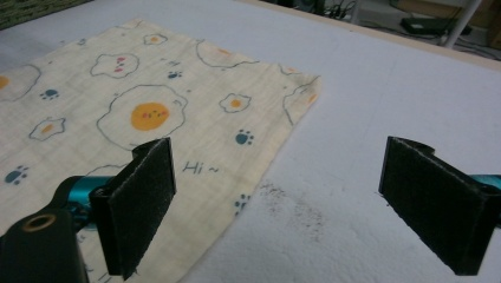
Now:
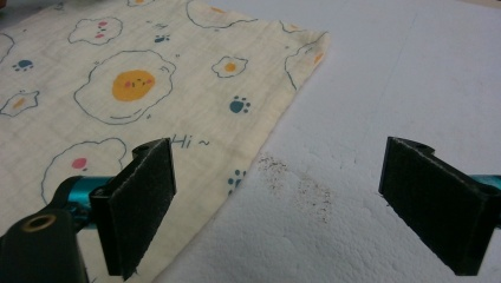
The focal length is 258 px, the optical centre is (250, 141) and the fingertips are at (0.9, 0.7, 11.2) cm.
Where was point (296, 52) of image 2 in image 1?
[293, 92]
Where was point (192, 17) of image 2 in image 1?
[201, 56]
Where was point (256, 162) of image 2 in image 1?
[259, 188]
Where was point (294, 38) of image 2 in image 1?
[291, 79]
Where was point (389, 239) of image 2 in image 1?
[371, 257]
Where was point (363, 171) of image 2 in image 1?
[350, 198]
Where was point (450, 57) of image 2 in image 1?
[424, 101]
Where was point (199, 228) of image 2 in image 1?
[209, 244]
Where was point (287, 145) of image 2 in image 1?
[285, 174]
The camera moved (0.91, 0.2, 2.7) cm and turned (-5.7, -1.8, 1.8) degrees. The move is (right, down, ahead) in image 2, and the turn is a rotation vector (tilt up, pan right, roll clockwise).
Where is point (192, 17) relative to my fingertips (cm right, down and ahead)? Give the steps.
In image 1: (201, 56)
Lens distortion: small, but the parallax is too slight for a reliable depth
Estimated depth ≈ 26.7 cm
Right of the camera ≈ -6.1 cm
Down from the camera ≈ -13.0 cm
Offset = (right, down, depth) - fingertips = (-6.1, -13.0, 26.7) - (0.9, 0.7, 11.2) = (-7.0, -13.7, 15.5) cm
Between the fingers? no
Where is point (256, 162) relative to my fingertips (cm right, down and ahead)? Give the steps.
In image 1: (259, 188)
Lens distortion: small
Corrected for the turn = (259, 188) rotated by (5.7, 1.8, -1.8) degrees = (268, 161)
Parallax in x = 268 - 256 = 12 px
Pixels from centre = 268 - 250 = 18 px
Depth = (focal length * move right - pixels from centre * move ahead) / parallax = (258 * 0.91 - 18 * 2.7) / 12 = (234.78 - 48.6) / 12 = 186.18 / 12 = 15.5 cm
Right of the camera = (x - centre x) * depth / focal length = (256 - 250) * 15.5 / 258 = 0.4 cm
Down from the camera = (y - centre y) * depth / focal length = (162 - 141) * 15.5 / 258 = 1.3 cm
Offset = (right, down, depth) - fingertips = (0.4, 1.3, 15.5) - (0.9, 0.7, 11.2) = (-0.5, 0.6, 4.3) cm
Between the fingers? no
